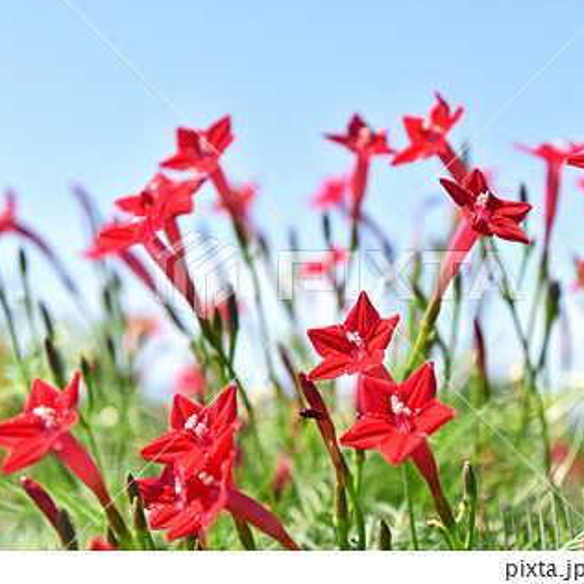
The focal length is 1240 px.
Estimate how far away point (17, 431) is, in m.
0.21
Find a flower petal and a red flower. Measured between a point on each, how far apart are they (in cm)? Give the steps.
Flower petal: pixel (366, 433), depth ≈ 19.8 cm
Red flower: pixel (54, 437), depth ≈ 20.7 cm
Difference in the image plane ≈ 5.2 cm
Depth difference = 20.7 - 19.8 = 0.9 cm
Straight-line distance = √(difference in the image plane² + depth difference²) = √(5.2² + 0.9²) = 5.3 cm
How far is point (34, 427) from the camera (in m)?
0.21
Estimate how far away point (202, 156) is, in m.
0.26
